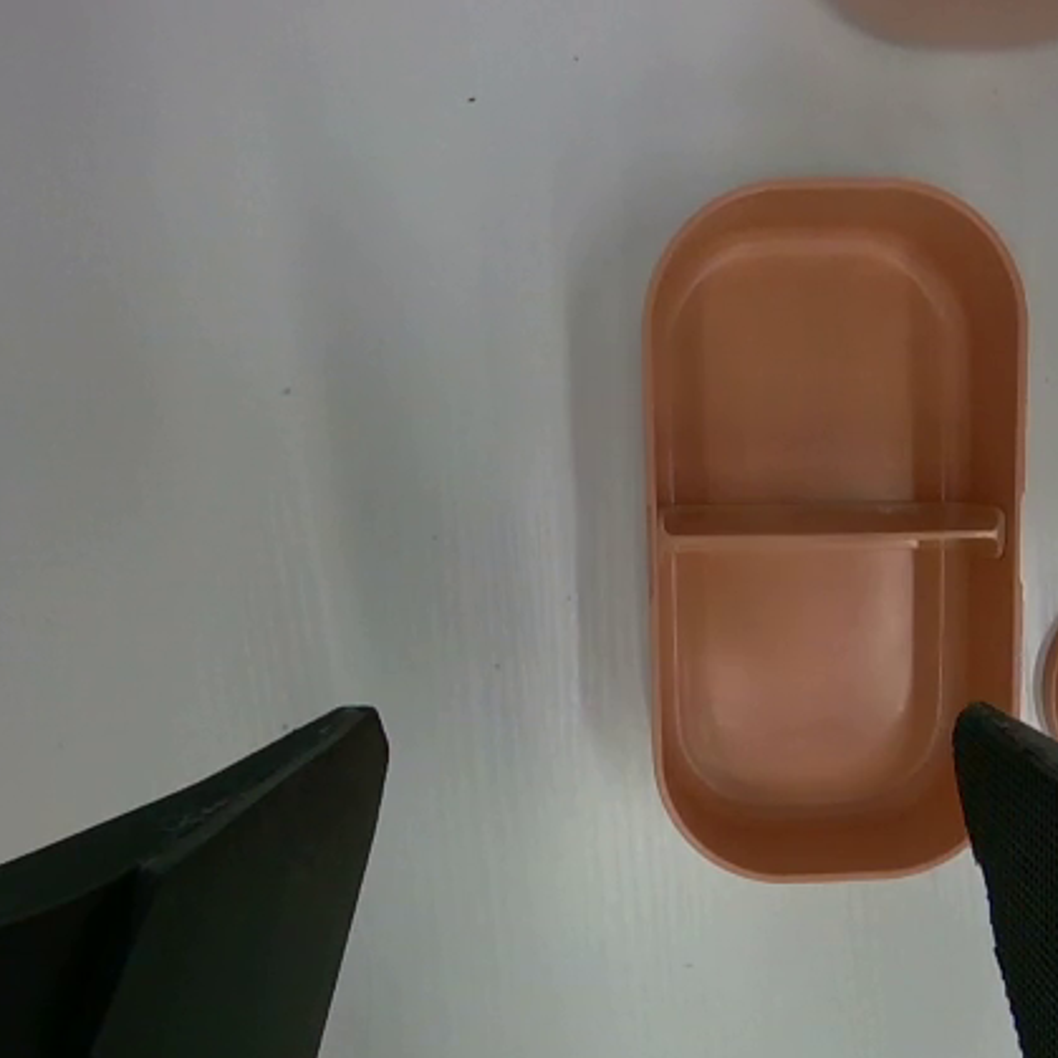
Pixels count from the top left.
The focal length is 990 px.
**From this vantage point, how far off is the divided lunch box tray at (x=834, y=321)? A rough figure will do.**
12 inches

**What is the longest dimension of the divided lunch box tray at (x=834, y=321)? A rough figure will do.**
8 inches

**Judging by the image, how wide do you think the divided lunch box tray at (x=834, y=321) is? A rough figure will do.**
4 inches

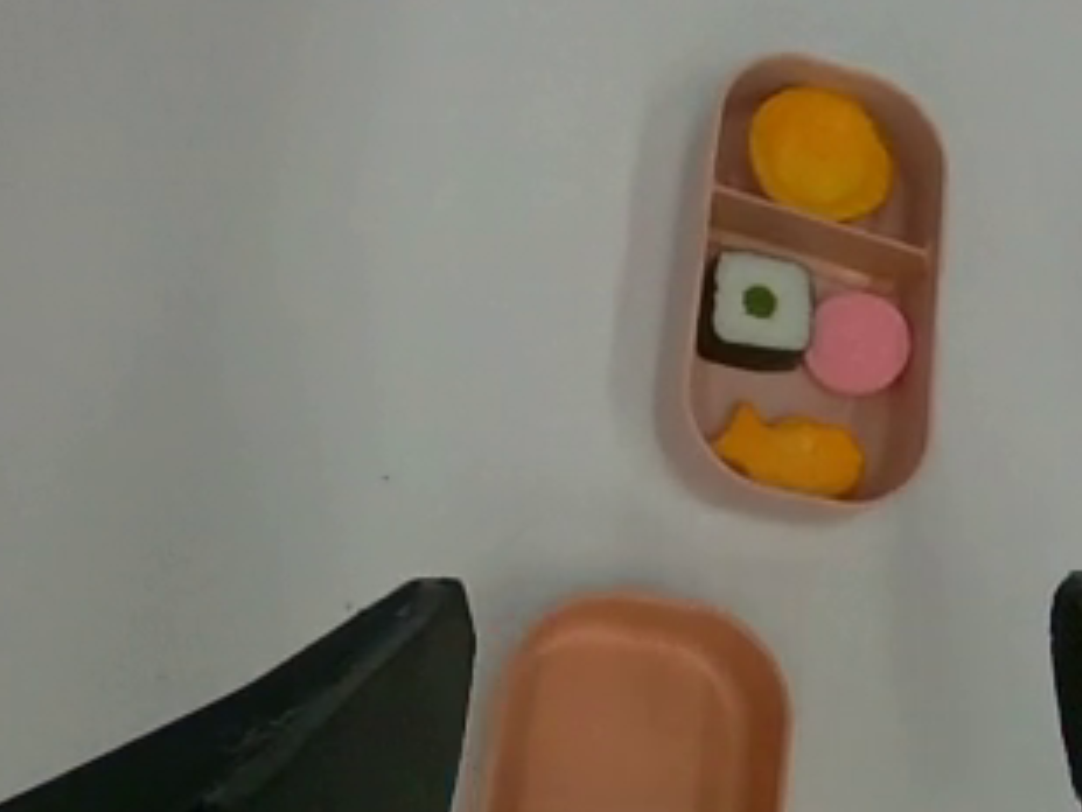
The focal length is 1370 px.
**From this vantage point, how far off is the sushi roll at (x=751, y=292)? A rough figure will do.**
21 inches

